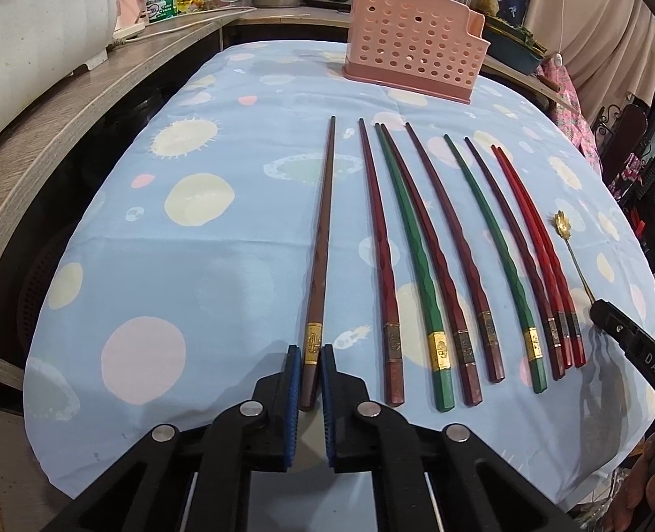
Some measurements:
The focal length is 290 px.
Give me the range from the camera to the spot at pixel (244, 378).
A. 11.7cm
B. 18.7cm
A.
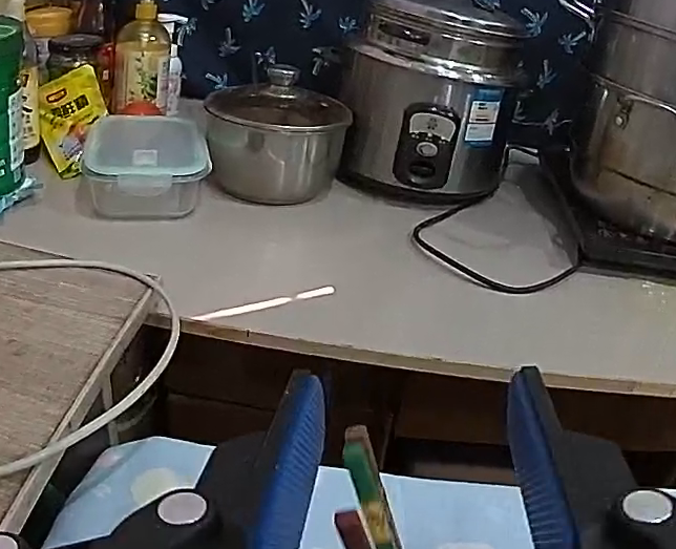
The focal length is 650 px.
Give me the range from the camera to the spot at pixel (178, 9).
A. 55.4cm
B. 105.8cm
B.
